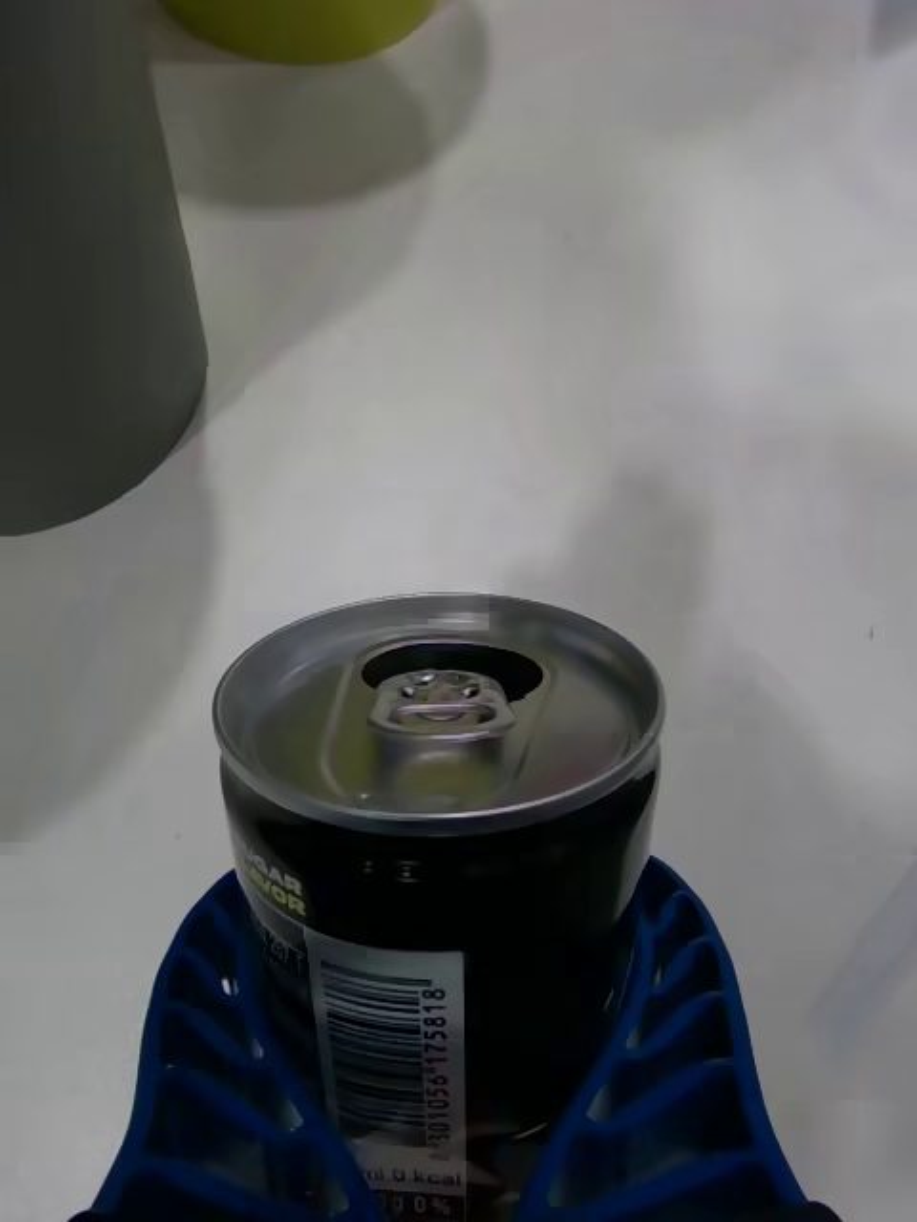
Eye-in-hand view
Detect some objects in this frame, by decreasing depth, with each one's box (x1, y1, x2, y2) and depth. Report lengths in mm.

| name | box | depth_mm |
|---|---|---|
| yellow-green container | [162, 0, 436, 63] | 360 |
| gray cylindrical container | [0, 0, 206, 535] | 240 |

